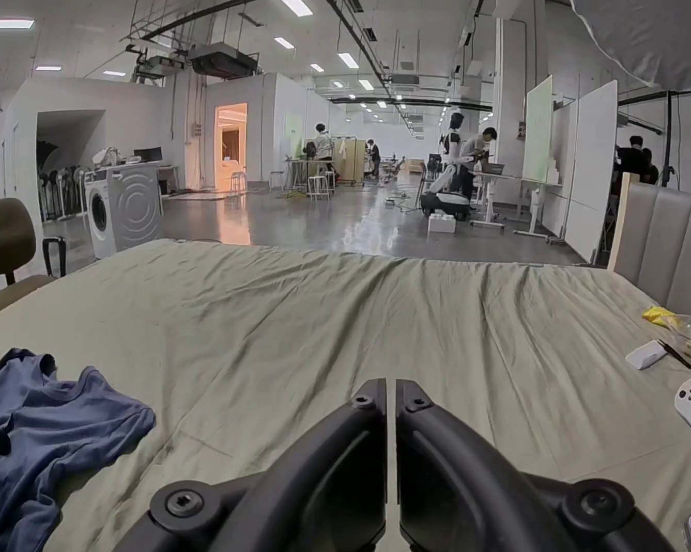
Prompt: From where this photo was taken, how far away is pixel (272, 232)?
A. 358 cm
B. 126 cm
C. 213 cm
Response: A.

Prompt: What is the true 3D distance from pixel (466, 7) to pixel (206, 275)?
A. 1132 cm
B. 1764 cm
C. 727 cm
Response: C.

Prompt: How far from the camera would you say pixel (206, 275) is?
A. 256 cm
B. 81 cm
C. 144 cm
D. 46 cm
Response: B.

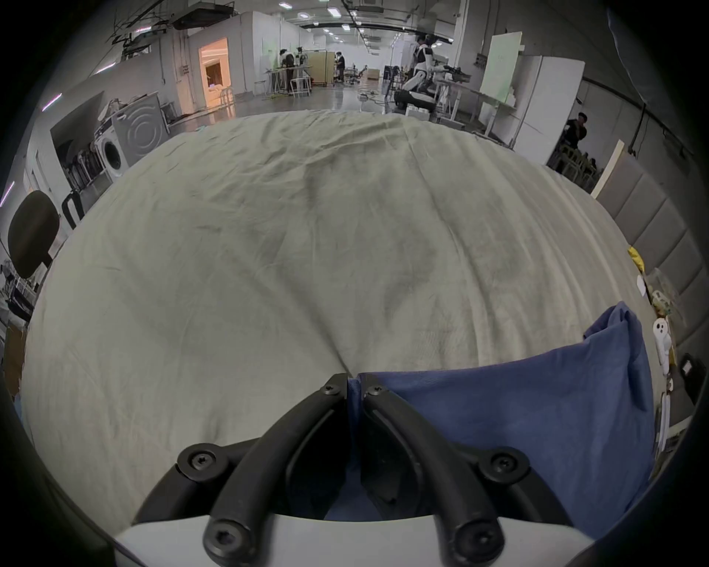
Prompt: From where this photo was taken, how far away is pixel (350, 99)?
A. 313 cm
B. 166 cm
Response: A.

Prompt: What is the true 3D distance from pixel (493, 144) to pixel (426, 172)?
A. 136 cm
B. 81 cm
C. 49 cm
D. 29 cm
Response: C.

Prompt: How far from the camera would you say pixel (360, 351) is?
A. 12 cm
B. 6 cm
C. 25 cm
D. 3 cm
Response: A.

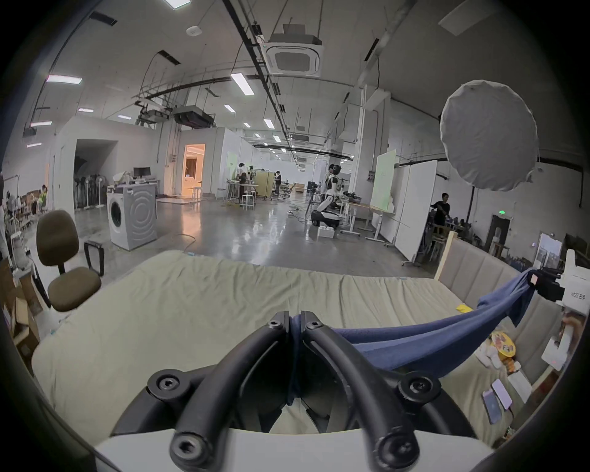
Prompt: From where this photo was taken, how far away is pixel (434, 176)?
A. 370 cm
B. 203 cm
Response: B.

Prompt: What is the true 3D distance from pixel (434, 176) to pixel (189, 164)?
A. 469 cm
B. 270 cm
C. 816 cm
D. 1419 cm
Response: C.

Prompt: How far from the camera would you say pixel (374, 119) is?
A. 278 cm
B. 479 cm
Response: B.

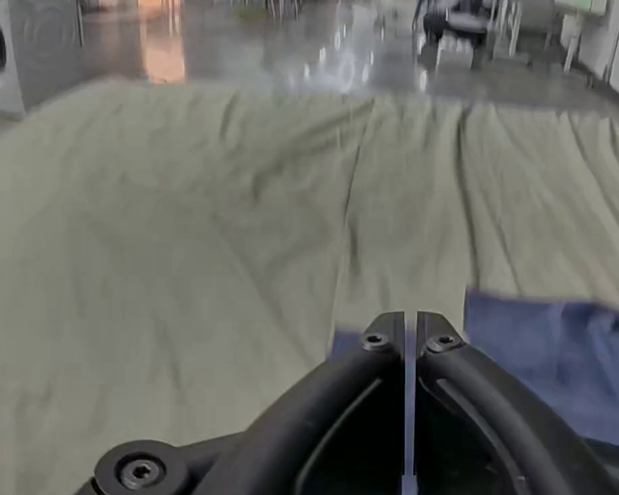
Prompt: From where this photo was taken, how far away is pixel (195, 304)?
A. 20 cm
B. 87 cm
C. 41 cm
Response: C.

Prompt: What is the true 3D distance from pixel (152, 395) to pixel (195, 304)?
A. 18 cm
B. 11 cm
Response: B.

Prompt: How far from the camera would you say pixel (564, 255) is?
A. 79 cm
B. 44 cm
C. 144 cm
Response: B.

